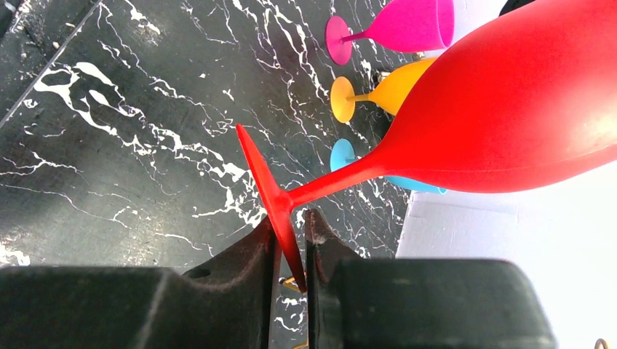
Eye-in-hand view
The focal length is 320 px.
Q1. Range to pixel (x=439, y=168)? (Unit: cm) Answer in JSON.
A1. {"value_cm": 12.9}

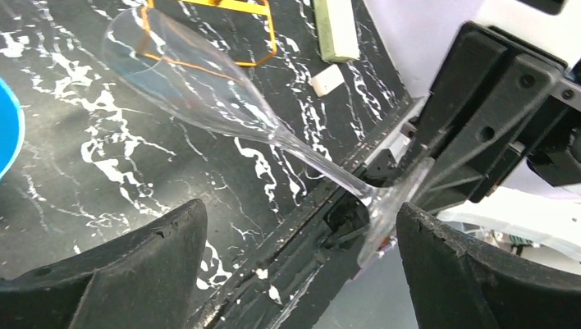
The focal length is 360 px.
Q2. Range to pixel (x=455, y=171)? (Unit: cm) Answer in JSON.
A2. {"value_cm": 21.7}

